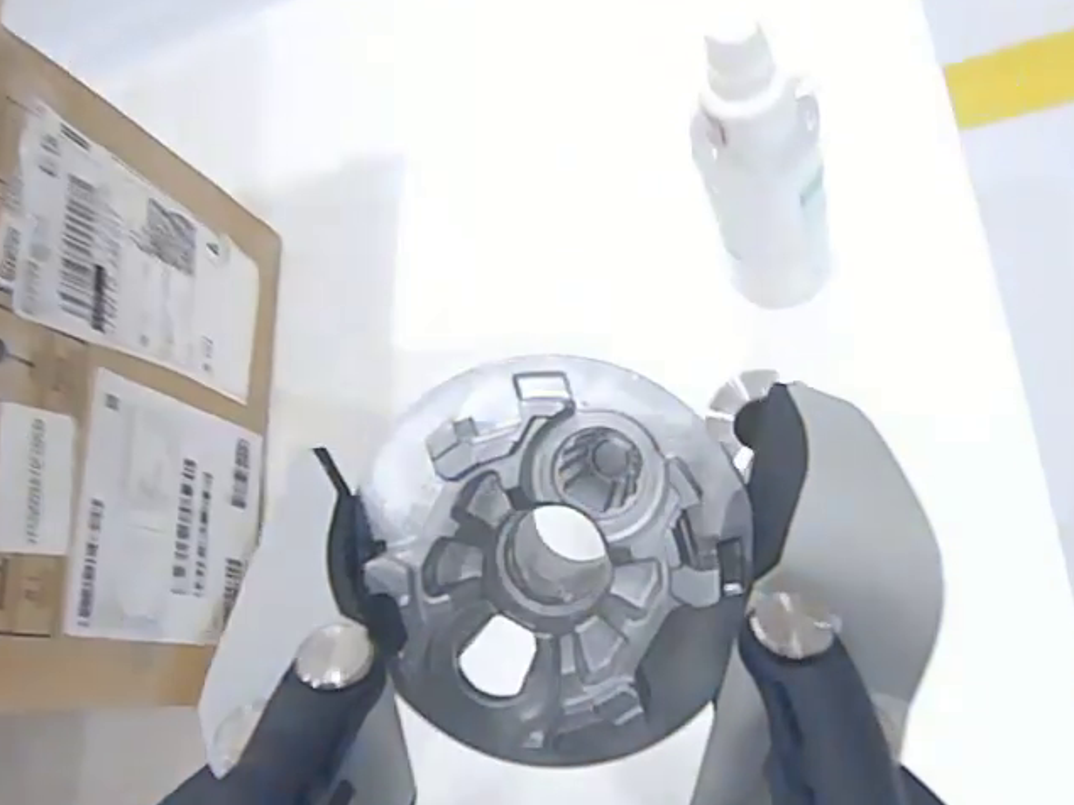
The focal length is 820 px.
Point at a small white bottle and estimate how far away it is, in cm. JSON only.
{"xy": [768, 178], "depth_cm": 24.7}
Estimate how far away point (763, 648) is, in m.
0.08
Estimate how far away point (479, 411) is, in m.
0.11
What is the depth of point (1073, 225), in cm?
87.0
